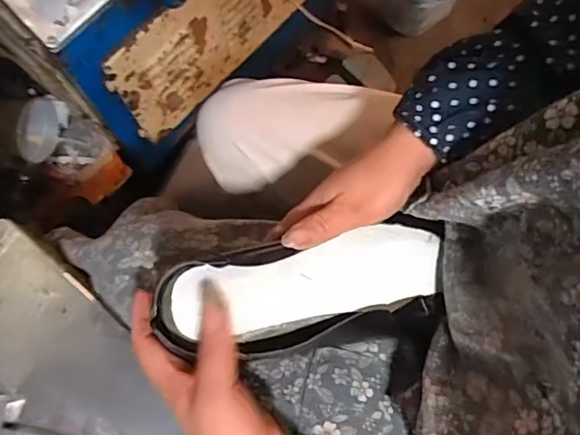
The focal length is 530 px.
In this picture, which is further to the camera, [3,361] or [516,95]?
[3,361]

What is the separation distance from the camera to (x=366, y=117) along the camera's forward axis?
0.516 metres

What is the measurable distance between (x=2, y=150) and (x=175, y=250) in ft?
1.926

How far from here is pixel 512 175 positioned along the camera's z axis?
0.312 metres

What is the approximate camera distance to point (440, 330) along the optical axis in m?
0.393

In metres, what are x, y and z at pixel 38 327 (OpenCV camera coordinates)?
(-0.234, 0.103, 0.495)

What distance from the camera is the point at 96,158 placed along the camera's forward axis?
0.965 m

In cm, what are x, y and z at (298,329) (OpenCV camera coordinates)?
(0.6, 8.3, 39.0)

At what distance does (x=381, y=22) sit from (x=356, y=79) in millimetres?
207

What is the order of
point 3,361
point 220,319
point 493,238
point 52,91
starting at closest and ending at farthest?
point 220,319, point 493,238, point 3,361, point 52,91

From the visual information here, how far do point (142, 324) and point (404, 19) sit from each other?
49.49 inches

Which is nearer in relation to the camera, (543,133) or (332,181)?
(543,133)

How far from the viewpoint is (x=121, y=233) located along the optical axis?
49.1 cm

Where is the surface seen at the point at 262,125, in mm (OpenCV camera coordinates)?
(-29, -95, 550)

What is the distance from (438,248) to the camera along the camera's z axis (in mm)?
423

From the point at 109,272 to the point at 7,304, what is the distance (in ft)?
0.382

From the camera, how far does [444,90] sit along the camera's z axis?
391mm

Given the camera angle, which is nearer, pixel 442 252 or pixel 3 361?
pixel 442 252

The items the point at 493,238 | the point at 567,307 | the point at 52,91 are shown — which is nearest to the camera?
the point at 567,307

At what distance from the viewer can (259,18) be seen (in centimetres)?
106.7

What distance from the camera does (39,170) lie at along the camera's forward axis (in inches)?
36.70

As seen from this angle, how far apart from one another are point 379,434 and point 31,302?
0.337m

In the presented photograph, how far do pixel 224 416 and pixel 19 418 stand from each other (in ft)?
0.836
